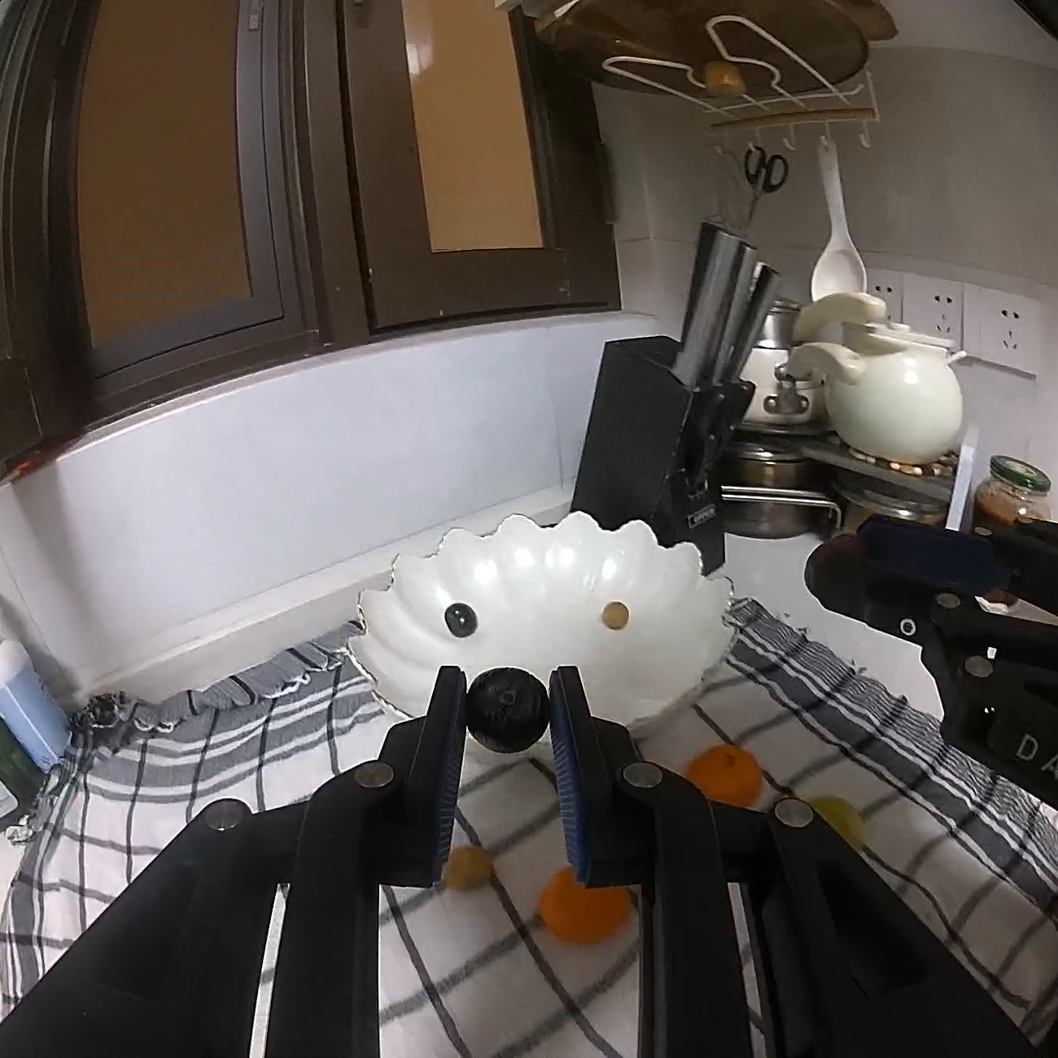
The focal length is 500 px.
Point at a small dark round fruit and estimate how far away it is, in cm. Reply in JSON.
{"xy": [505, 699], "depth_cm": 11.7}
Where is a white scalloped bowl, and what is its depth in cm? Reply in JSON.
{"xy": [537, 585], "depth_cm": 47.4}
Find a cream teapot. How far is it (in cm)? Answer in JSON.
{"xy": [894, 402], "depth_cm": 33.9}
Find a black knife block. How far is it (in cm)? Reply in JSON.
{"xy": [655, 439], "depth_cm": 41.5}
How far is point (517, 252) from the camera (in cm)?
52.3
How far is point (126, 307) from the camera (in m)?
0.38
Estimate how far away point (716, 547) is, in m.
0.48
